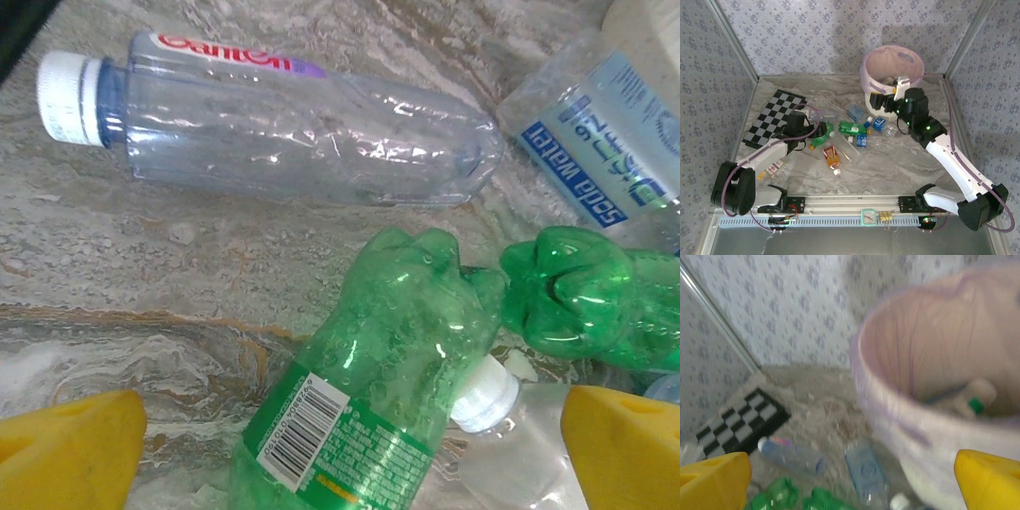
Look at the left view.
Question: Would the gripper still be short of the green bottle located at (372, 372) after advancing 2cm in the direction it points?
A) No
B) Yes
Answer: B

